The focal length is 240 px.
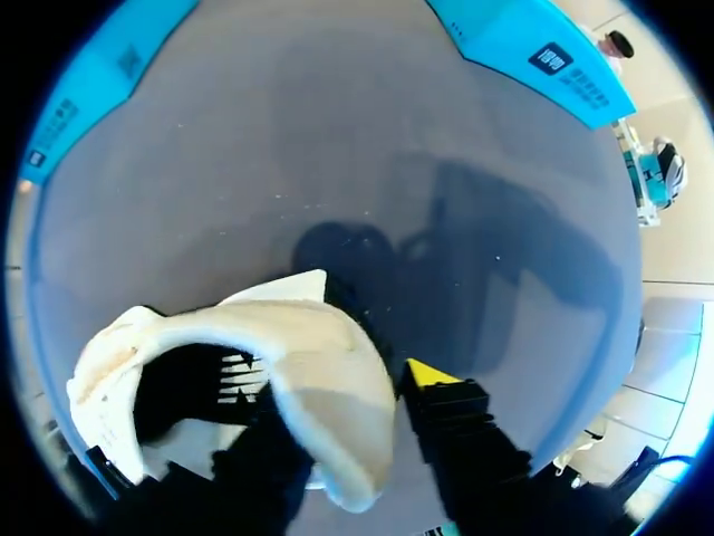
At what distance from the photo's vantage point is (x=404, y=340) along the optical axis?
164 millimetres

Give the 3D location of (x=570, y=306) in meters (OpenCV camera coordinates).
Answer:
(0.242, 0.039, 0.210)

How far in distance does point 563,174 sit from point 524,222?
130mm

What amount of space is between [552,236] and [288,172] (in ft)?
0.858

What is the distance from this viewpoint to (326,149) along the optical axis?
0.485 feet

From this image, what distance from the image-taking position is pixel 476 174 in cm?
17.4

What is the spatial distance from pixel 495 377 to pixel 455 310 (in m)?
0.088

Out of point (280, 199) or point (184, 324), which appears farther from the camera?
point (280, 199)

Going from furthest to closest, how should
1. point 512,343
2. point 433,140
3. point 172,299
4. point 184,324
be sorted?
point 512,343 → point 433,140 → point 172,299 → point 184,324

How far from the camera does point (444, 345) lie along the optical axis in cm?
17.1

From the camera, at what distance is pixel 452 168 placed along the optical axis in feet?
0.555

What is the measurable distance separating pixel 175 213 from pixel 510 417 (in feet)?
1.213

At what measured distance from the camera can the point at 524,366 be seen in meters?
0.194

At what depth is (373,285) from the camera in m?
0.158

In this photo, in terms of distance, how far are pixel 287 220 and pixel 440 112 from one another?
161mm

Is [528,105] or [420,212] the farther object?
[528,105]

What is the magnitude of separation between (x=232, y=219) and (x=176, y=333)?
9.2 cm

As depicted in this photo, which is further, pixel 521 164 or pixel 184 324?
pixel 521 164

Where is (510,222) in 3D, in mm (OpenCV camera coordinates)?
(124, -47, 183)

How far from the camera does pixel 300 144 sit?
0.144m

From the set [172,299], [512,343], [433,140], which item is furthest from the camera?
[512,343]

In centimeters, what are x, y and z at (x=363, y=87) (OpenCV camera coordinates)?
(-0.8, -15.7, 15.1)

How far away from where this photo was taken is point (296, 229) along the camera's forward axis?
0.146 meters
